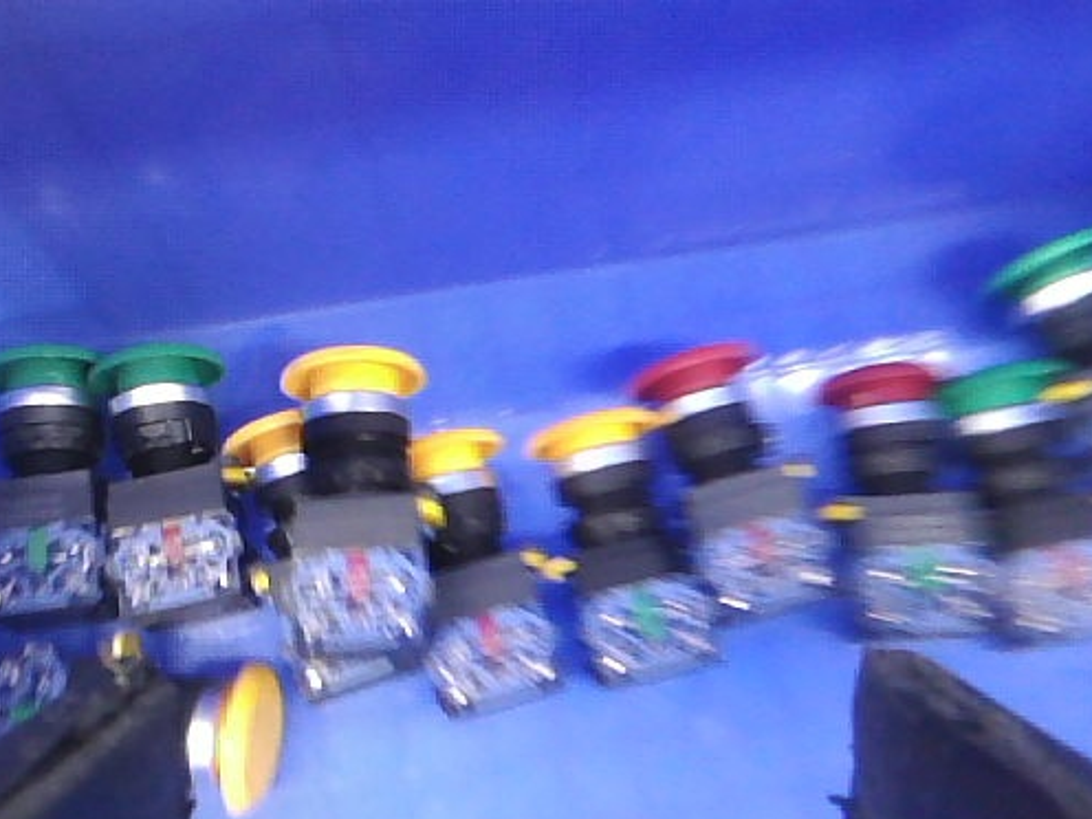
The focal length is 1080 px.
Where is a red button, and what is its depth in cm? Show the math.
Position in the image: (701, 368)
Endpoints: (632, 390), (754, 351)
Size in the image = sqrt((754 - 632)**2 + (390 - 351)**2) = 128 px
Physical size ~ 3.6 cm
Depth = focal length * physical size / size in the image = 1080 * 3.6 / 128 = 30.4 cm
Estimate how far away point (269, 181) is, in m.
0.281
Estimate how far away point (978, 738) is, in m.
0.092
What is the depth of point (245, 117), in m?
0.258
